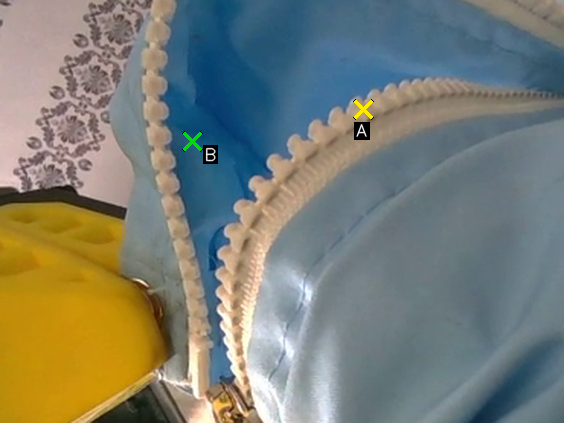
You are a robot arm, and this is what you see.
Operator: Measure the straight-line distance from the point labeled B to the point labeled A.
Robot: 2.9 cm
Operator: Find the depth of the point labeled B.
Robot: 10.1 cm
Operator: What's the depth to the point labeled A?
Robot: 8.8 cm
